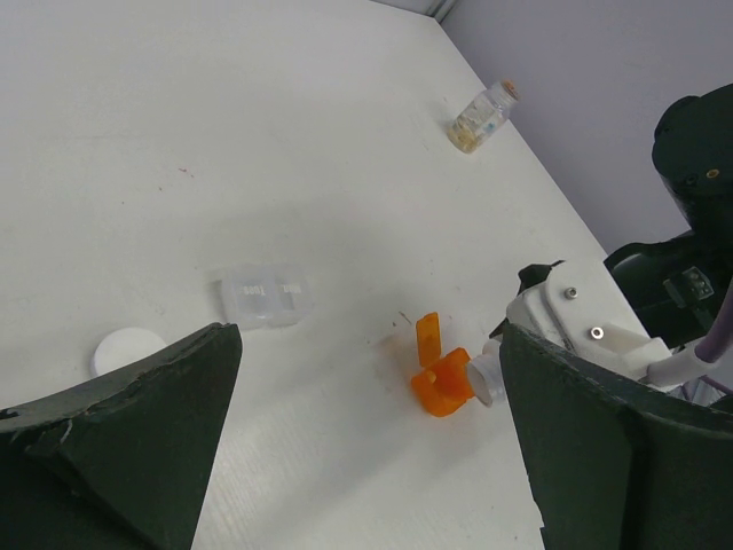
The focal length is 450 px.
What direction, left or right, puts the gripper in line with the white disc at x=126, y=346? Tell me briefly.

To center on the white disc at x=126, y=346, the arm must translate left.

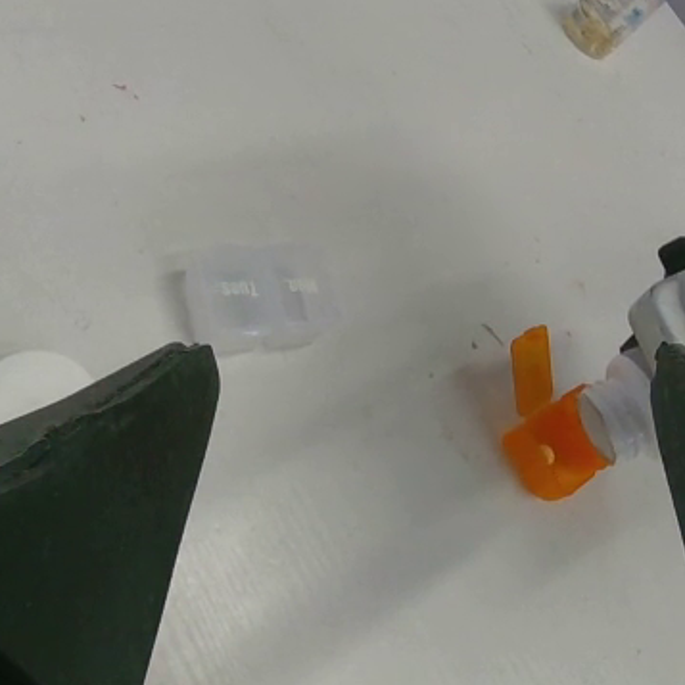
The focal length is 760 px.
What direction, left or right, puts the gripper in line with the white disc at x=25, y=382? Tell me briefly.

To center on the white disc at x=25, y=382, the arm must translate left.

